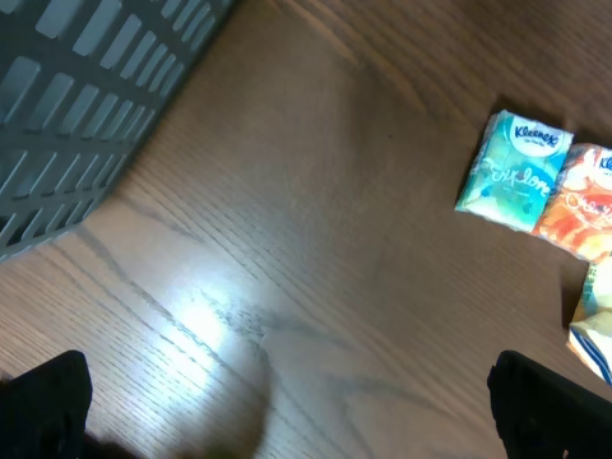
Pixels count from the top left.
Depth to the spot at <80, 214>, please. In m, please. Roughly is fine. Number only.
0.29
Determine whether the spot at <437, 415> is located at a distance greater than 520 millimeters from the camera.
no
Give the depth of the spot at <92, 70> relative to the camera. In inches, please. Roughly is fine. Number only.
7
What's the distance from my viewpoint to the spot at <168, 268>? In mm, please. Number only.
333
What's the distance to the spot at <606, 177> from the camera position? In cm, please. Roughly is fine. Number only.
29
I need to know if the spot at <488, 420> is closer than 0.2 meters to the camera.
no
